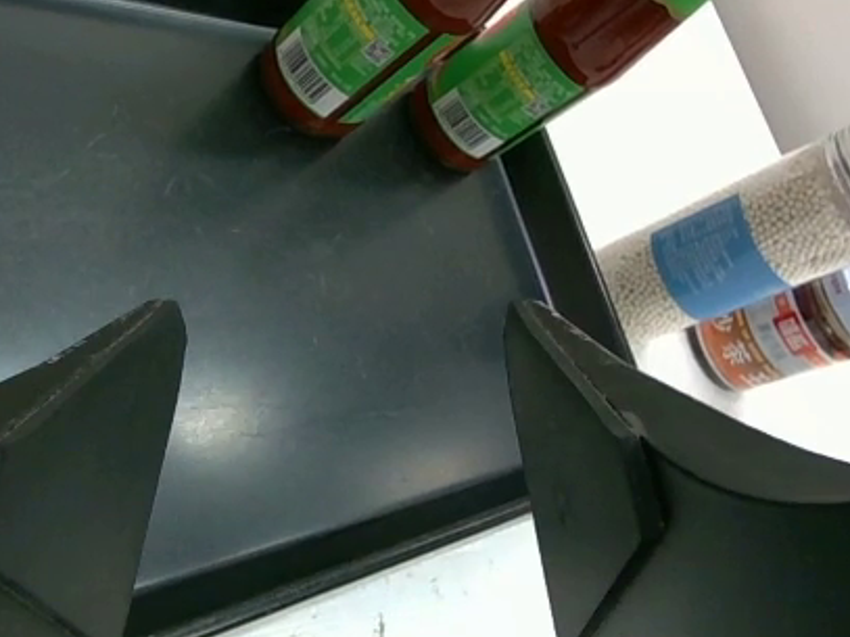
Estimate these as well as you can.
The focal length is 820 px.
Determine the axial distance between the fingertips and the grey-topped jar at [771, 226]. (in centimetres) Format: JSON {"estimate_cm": 15.3}
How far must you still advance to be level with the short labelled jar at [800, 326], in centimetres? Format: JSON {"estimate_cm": 15.4}
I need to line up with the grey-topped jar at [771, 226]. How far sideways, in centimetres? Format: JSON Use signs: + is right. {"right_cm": 18.9}
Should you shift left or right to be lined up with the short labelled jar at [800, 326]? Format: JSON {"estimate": "right"}
